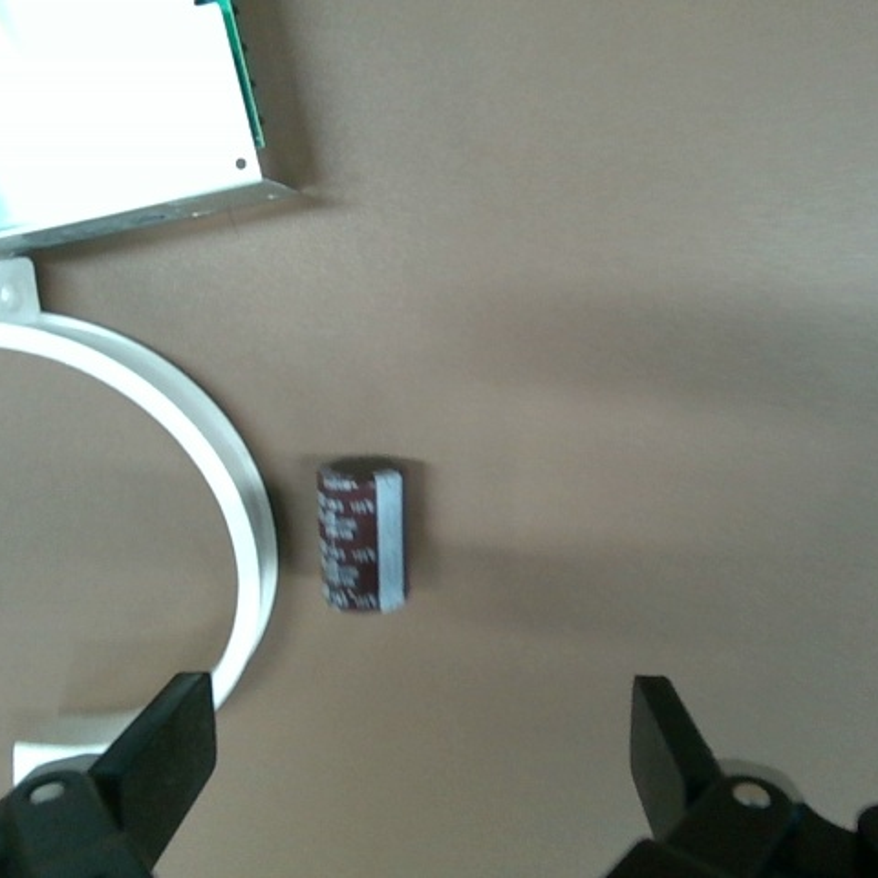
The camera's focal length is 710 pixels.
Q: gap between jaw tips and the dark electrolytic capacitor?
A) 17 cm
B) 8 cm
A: B) 8 cm
